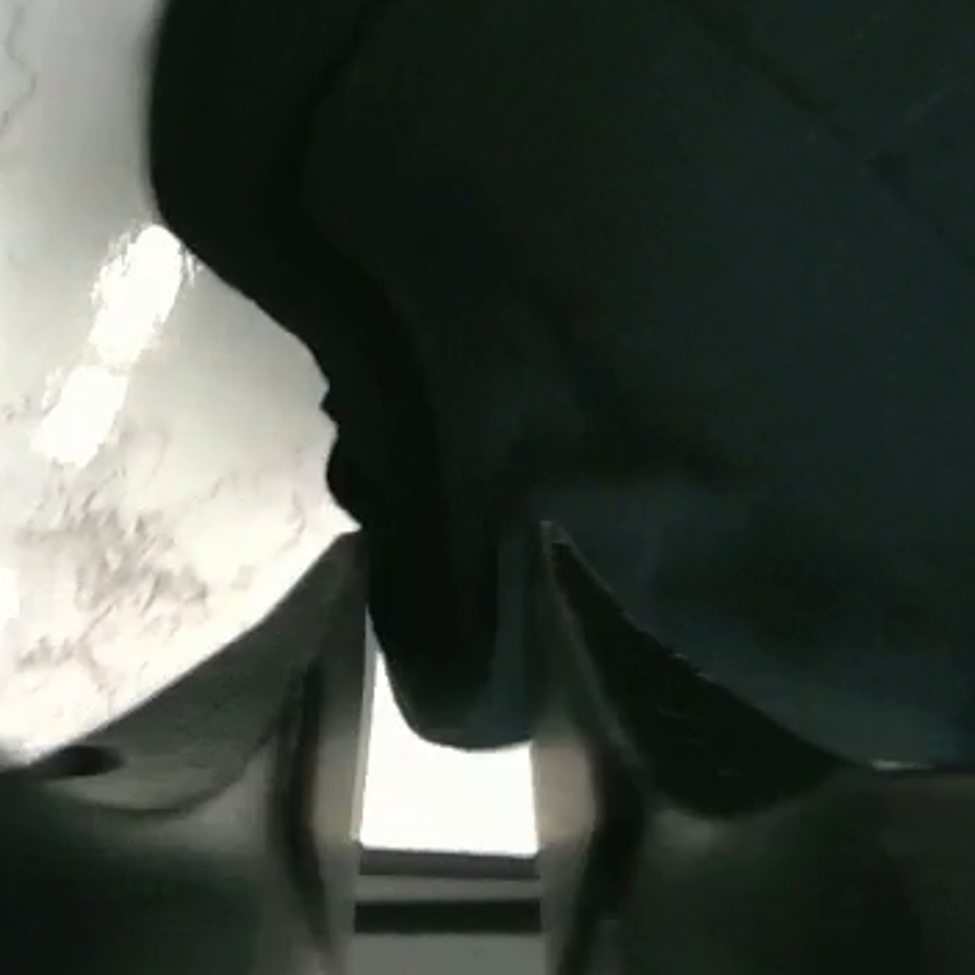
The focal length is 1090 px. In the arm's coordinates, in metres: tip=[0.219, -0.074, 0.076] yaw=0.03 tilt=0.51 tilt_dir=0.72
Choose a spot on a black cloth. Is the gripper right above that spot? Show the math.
Black cloth: pixel (768, 162)
Going straight down, the gripper lands at: (306, 346)
Error right in the image ≈ 0.096 m
Error up in the image ≈ 0.023 m
Image right, in the arm's axes = (cos(yaw), sin(yaw)) = (cos(0.03), sin(0.03)) = (1.000, 0.030)
Image up, in the arm's axes = (-sin(yaw), cos(yaw)) = (-0.030, 1.000)
Move = error right · image right + error up · image up = 0.096 · (1.000, 0.030) + 0.023 · (-0.030, 1.000) = (0.095, 0.026) m
New position = tip + move = (0.219, -0.074) + (0.095, 0.026) = (0.314, -0.048) m
Length of the move = √(0.095² + 0.026²) = 0.098 m
Lined up (within 0.02 m)? 0.098 ≥ 0.02, so no
